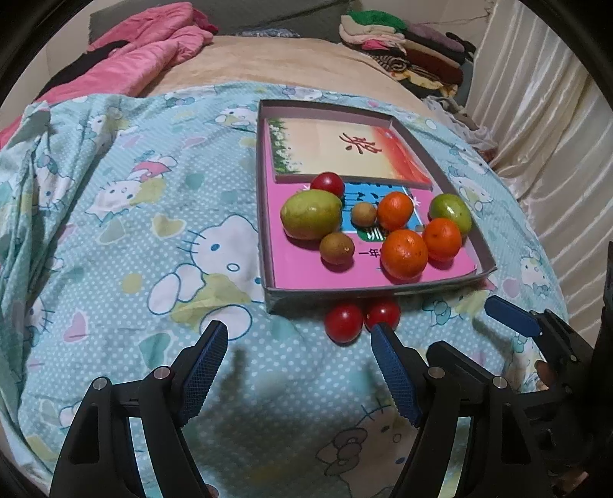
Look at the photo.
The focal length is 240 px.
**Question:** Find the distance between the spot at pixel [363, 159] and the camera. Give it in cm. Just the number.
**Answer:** 26.1

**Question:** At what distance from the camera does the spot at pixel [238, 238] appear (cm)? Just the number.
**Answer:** 18.9

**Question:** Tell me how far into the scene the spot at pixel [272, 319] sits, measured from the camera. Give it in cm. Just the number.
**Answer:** 15.8

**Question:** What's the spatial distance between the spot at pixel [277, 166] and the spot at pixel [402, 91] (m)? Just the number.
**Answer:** 0.684

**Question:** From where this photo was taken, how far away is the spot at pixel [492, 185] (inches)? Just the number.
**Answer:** 13.0

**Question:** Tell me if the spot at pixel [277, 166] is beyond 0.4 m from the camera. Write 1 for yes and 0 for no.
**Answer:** 0

